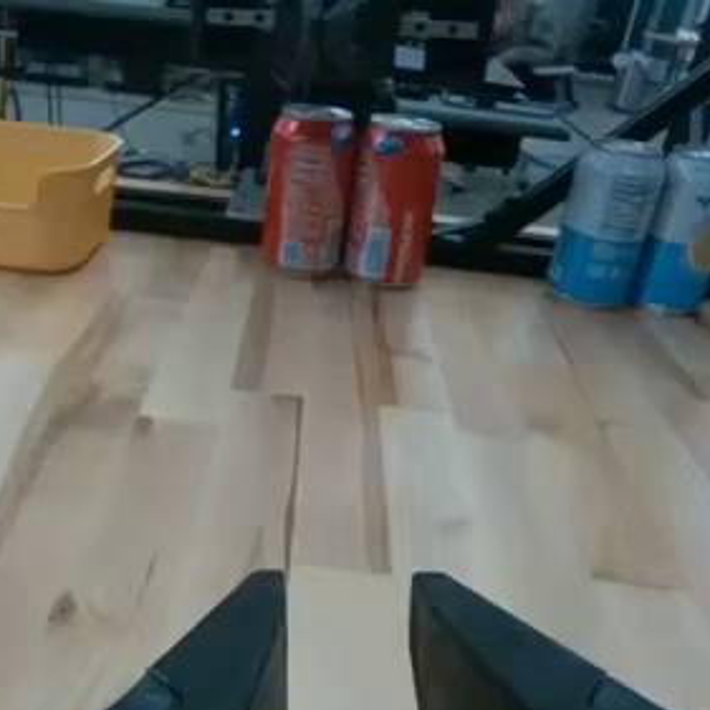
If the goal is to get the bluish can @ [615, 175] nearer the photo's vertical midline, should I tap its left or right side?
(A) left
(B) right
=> B
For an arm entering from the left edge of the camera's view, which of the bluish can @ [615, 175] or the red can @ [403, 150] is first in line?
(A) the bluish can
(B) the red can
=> B
